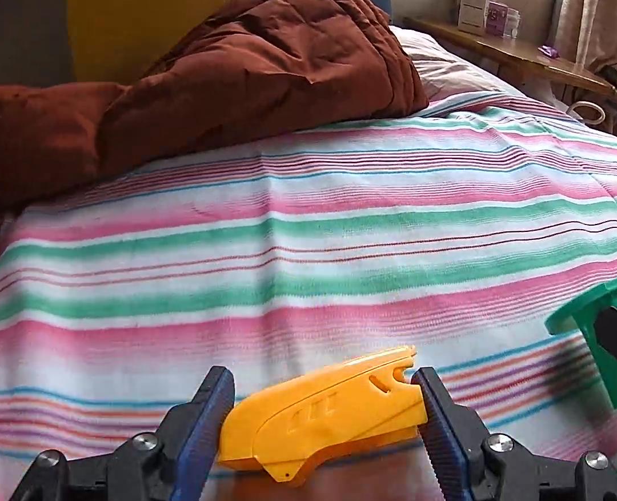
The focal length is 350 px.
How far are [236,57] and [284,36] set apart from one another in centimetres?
8.4

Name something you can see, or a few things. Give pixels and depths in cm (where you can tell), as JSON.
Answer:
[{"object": "brown quilt", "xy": [239, 69], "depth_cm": 24.3}, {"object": "brown pillow", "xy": [27, 138]}, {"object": "striped bedspread", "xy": [324, 247], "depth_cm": 18.9}]

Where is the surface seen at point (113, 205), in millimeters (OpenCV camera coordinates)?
(-135, -33, 216)

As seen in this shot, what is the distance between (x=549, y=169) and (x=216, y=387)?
0.318 m

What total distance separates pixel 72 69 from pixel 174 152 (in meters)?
0.627

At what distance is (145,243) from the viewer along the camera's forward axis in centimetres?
19.0

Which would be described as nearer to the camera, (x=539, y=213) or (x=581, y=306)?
(x=581, y=306)

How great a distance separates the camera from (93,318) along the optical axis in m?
0.151

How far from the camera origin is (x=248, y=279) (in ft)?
0.564

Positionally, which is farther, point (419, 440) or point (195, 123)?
point (195, 123)

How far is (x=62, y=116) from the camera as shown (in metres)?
0.210

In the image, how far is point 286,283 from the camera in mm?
170

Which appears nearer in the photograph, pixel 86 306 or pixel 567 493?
pixel 567 493

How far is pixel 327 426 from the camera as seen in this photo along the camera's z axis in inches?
3.55

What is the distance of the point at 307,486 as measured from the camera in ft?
0.335

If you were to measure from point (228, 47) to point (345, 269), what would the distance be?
219 millimetres

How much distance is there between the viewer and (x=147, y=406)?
12.1cm

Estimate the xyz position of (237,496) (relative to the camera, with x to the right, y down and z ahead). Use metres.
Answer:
(-0.026, 0.085, 0.099)
